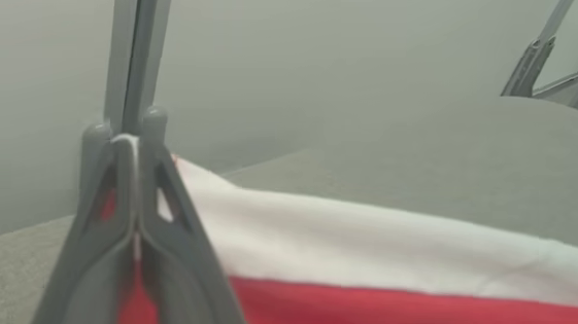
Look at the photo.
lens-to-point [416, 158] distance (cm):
43
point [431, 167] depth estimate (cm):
42
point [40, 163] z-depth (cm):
51
